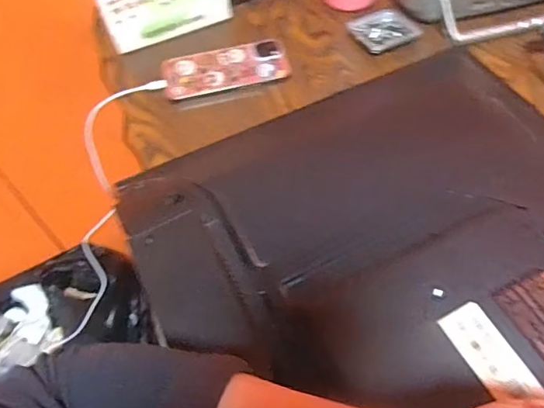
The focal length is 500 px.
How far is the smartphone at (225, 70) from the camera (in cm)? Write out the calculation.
Edge pixels: (164, 81), (286, 57)
True size parallel to the image plane ~ 14.6 cm
Apparent size = sqrt((286 - 164)**2 + (81 - 57)**2) = 124 px
Depth = focal length * true size / apparent size = 500 * 14.6 / 124 = 58.9 cm
